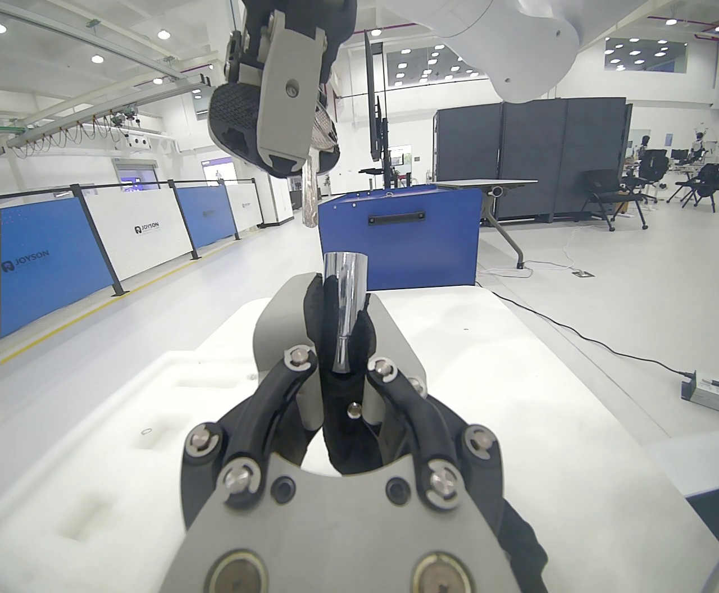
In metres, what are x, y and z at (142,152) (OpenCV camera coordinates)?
(-4.294, -3.175, 5.474)

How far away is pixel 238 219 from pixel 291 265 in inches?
111.67

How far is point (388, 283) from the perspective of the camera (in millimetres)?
744

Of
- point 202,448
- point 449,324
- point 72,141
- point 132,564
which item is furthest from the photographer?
point 72,141

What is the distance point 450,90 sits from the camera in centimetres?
520.0

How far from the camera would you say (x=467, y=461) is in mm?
66

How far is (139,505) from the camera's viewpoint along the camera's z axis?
0.20 meters

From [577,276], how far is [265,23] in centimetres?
276.3

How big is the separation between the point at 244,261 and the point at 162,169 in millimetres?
4120

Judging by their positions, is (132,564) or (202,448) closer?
(202,448)

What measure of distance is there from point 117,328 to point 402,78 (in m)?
6.53

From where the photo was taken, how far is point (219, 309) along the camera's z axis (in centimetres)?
226.5

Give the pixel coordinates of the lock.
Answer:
(345, 281)

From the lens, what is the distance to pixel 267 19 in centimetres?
9.8

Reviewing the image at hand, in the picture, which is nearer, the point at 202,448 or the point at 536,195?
the point at 202,448

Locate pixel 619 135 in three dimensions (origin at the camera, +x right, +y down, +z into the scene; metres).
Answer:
(3.663, -2.205, 3.232)

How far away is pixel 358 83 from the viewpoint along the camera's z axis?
5.54 meters

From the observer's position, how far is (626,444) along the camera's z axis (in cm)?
23.4
